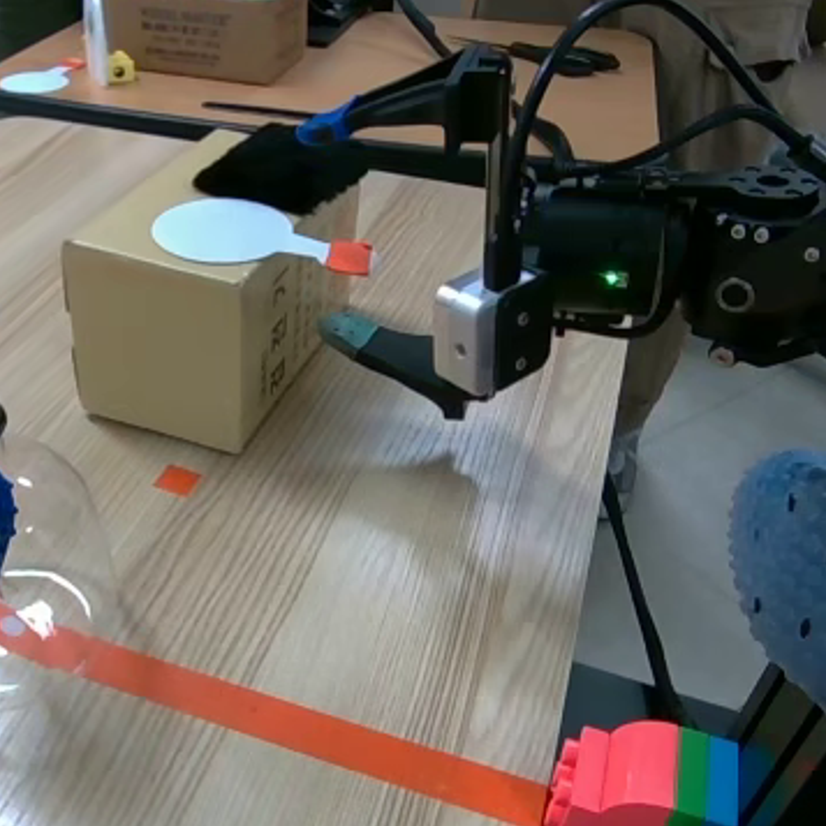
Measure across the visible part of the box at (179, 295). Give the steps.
True span: about 13.2 cm
Edge pixels: (113, 208), (267, 410)
Apparent span = sqrt((267 - 113)^2 + (410 - 208)^2) = 254 px
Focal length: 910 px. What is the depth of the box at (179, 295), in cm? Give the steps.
Distance from the camera = focal length * true span / apparent span = 910 * 13.2 / 254 = 47.3 cm
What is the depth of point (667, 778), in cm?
29.6
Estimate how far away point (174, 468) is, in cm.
47.6
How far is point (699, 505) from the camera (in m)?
1.62
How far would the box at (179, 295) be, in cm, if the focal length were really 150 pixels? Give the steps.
Distance from the camera = focal length * true span / apparent span = 150 * 13.2 / 254 = 7.8 cm
